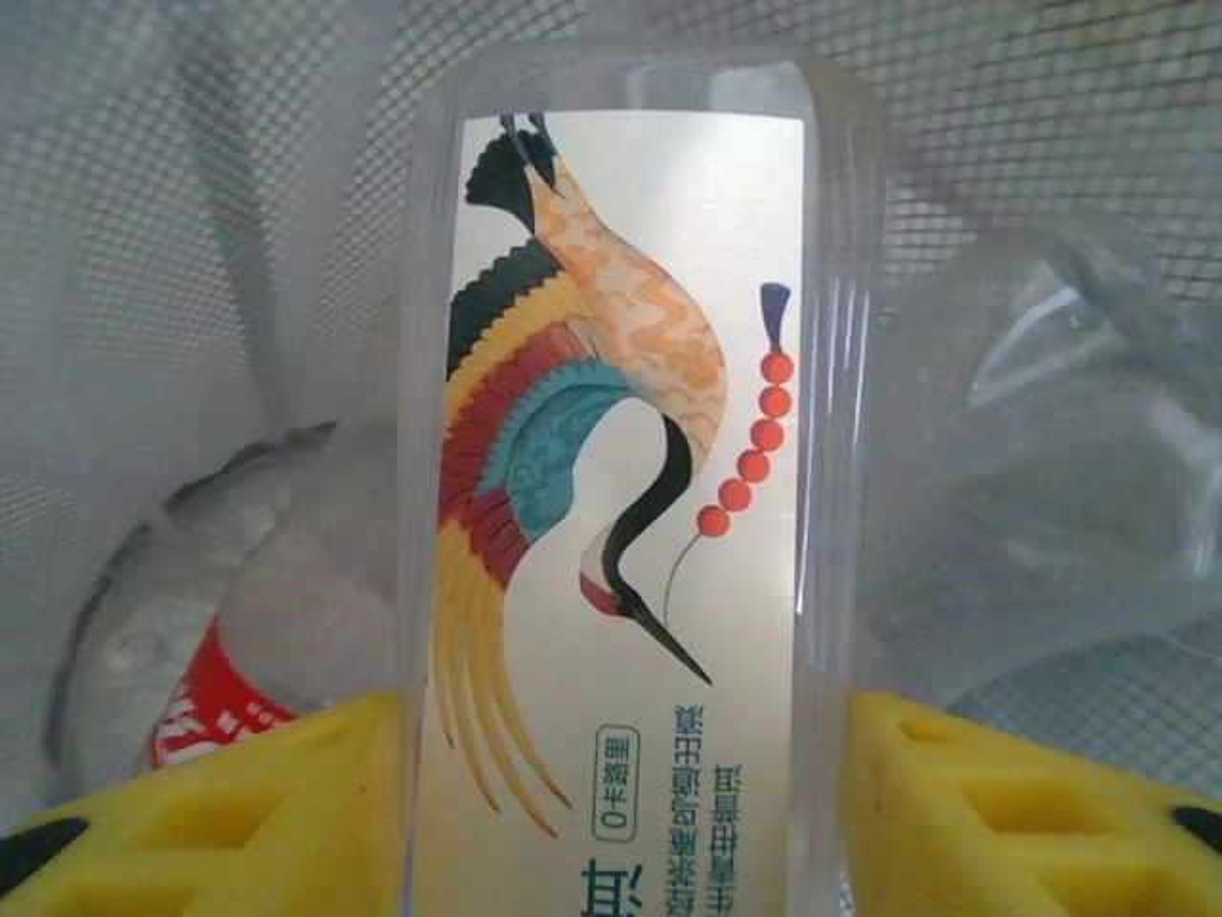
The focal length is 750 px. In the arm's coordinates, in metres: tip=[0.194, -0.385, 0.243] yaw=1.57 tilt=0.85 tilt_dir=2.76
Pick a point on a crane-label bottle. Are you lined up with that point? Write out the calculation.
Crane-label bottle: pixel (611, 476)
Where the gripper would land if lowered vertically: (624, 737)
Offset right in the picture ≈ -0.009 m
Offset up in the picture ≈ 0.027 m
Picture right, in the arm's axes = (cos(yaw), sin(yaw)) = (cos(1.57), sin(1.57)) = (0.001, 1.000)
Picture up, in the arm's axes = (-sin(yaw), cos(yaw)) = (-1.000, 0.001)
Move = offset right * picture right + offset up * picture up = -0.009 * (0.001, 1.000) + 0.027 * (-1.000, 0.001) = (-0.027, -0.009) m
Target = tip + move = (0.194, -0.385) + (-0.027, -0.009) = (0.167, -0.394) m
Length of the move = sqrt((-0.027)^2 + (-0.009)^2) = 0.028 m
Lined up (within 0.02 m)? 0.028 >= 0.02, so no
